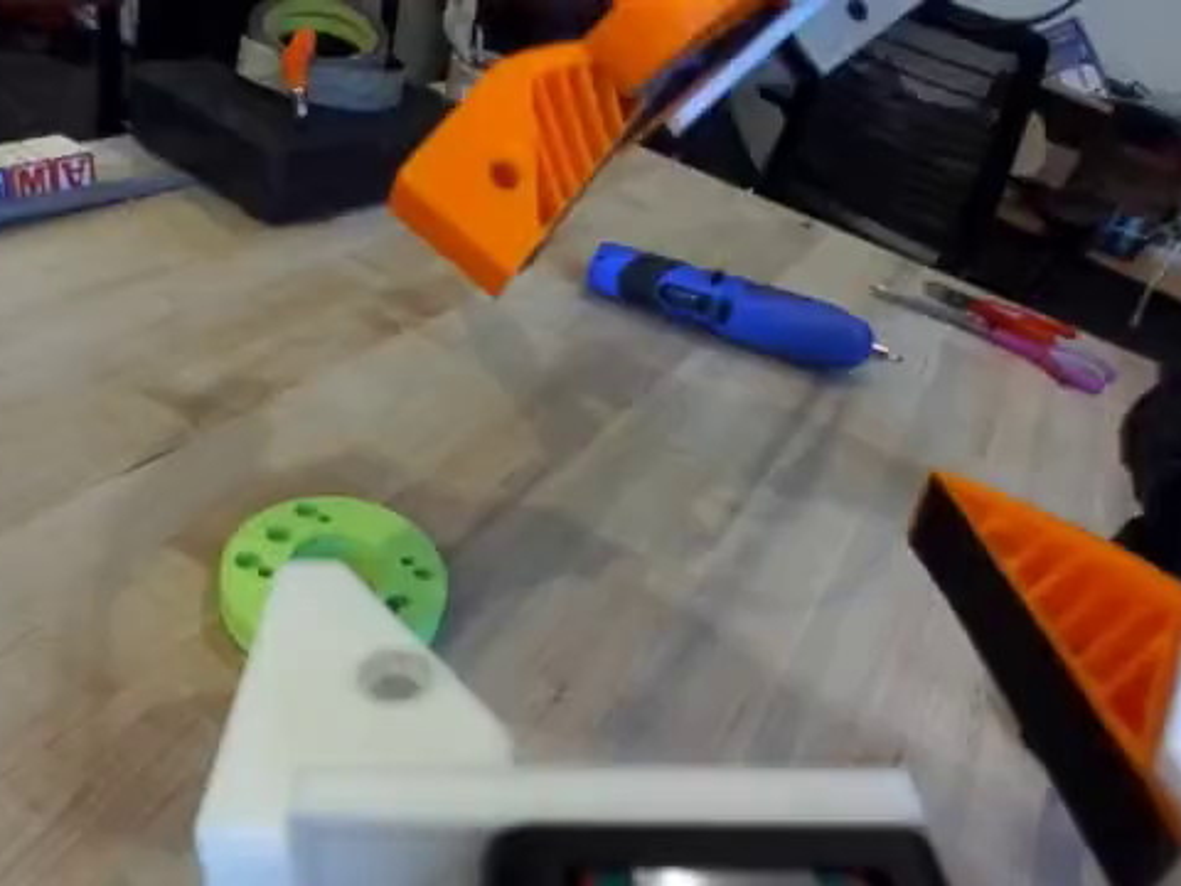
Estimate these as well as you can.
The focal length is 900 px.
Does the blue screwdriver have a width larger than 0.1 m?
A. No
B. Yes
Answer: A.
How far from the camera would you say the blue screwdriver is?
A. 1.006 m
B. 0.614 m
C. 0.375 m
Answer: B.
